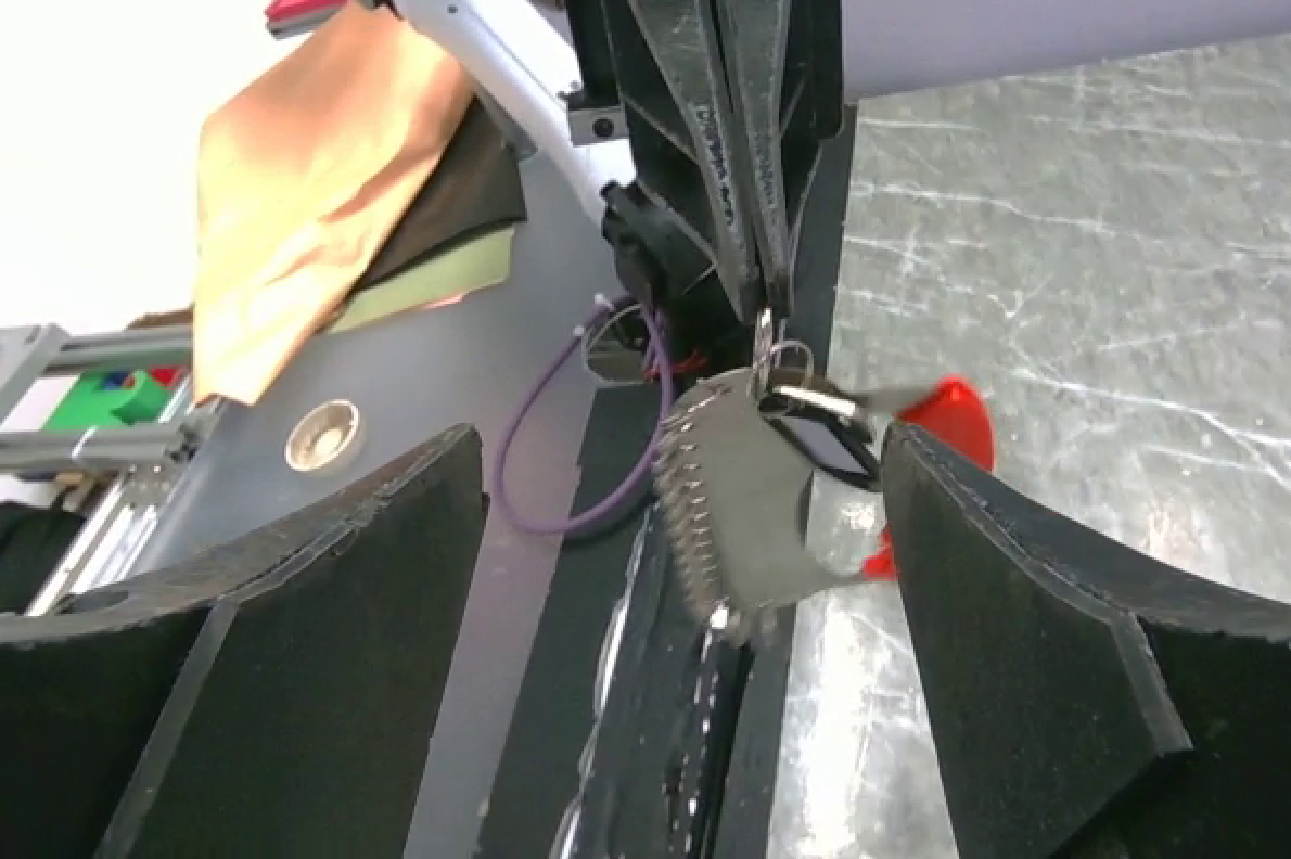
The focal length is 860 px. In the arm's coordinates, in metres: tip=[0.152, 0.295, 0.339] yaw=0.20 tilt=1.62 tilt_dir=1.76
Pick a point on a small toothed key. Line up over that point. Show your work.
Small toothed key: at (727, 517)
Going straight down, the gripper lands at: (917, 851)
Error right in the picture ≈ -0.011 m
Error up in the picture ≈ 0.023 m
Picture right, in the arm's axes = (cos(yaw), sin(yaw)) = (cos(0.20), sin(0.20)) = (0.980, 0.199)
Picture up, in the arm's axes = (-sin(yaw), cos(yaw)) = (-0.199, 0.980)
Move = error right × picture right + error up × picture up = -0.011 × (0.980, 0.199) + 0.023 × (-0.199, 0.980) = (-0.015, 0.020) m
Goal = tip + move = (0.152, 0.295) + (-0.015, 0.020) = (0.137, 0.315) m
Distance to move = √((-0.015)² + 0.020²) = 0.025 m
Lined up before the move (within 0.02 m)? 0.025 ≥ 0.02, so no
